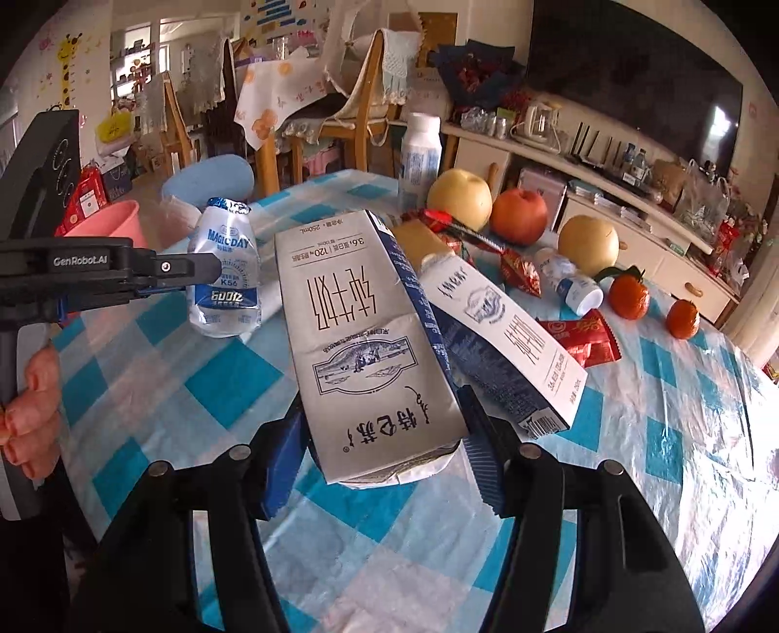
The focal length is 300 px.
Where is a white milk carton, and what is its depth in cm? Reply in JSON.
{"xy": [361, 341], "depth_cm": 11.5}
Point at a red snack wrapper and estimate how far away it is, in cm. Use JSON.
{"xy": [582, 336], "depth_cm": 20.4}
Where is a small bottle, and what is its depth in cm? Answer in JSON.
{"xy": [577, 290], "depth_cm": 24.6}
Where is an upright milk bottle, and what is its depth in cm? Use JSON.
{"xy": [419, 158], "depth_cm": 32.6}
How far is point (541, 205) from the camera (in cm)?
31.1
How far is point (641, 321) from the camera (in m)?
0.261
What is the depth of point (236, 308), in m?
0.172
